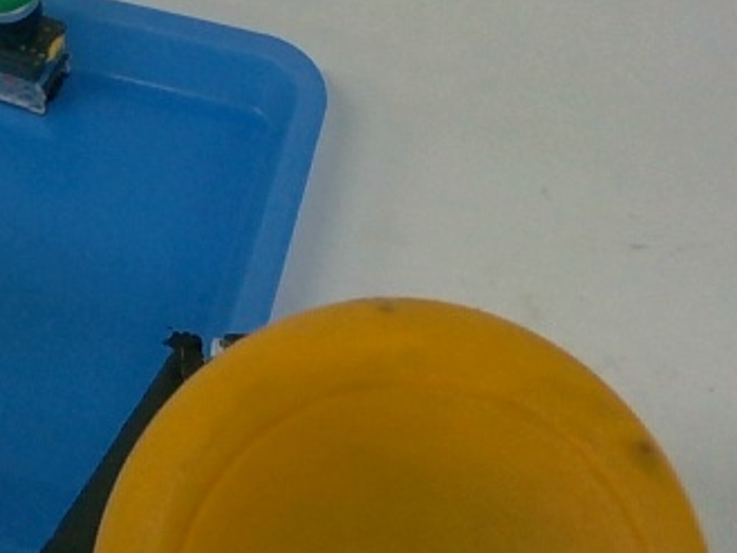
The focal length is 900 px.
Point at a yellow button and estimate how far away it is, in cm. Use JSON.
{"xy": [402, 542], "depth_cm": 6.4}
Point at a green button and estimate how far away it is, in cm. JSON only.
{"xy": [7, 21], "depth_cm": 37.2}
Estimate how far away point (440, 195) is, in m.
0.409
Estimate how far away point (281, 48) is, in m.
0.412
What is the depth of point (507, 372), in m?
0.067
